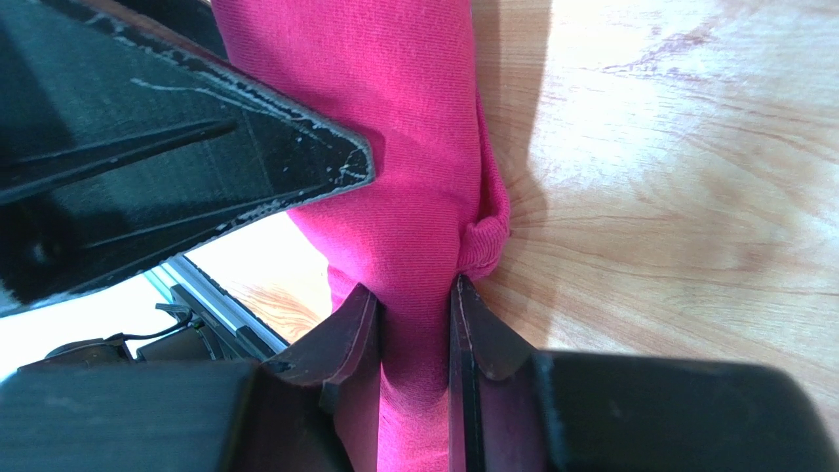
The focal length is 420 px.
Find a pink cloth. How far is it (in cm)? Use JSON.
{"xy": [368, 58], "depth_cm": 10.7}
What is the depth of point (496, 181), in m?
0.14
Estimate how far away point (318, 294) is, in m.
0.26
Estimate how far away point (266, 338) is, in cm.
36.3
